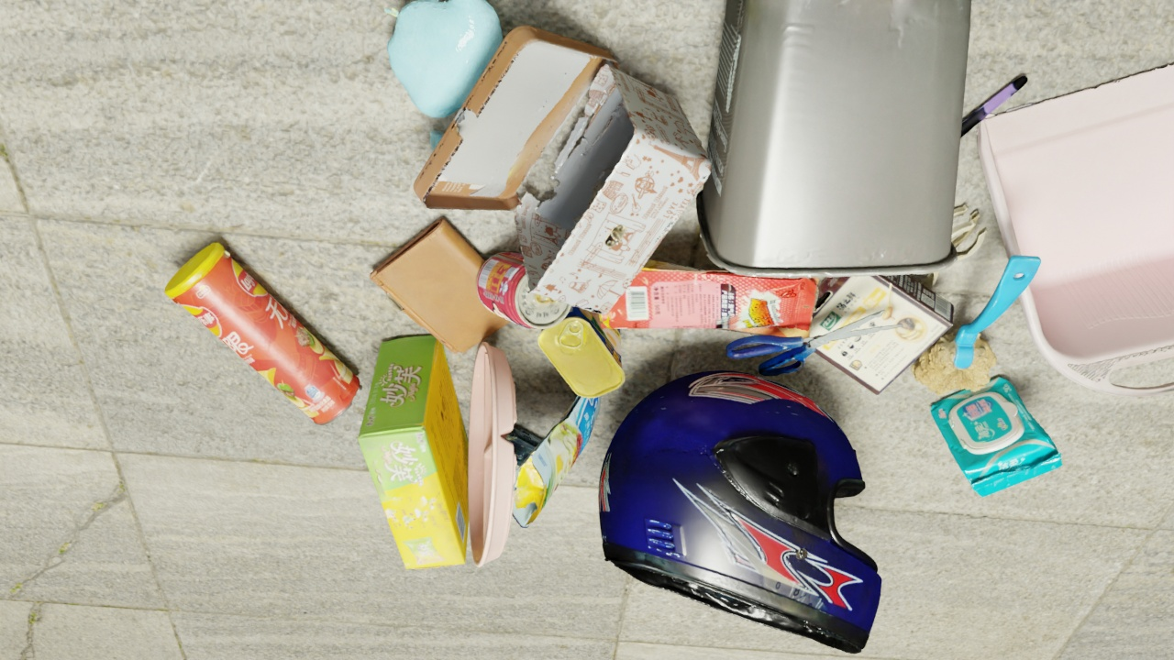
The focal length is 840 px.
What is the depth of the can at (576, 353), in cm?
86.7
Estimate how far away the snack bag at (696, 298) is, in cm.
81.6
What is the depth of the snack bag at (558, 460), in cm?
89.3
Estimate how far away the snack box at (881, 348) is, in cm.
84.9
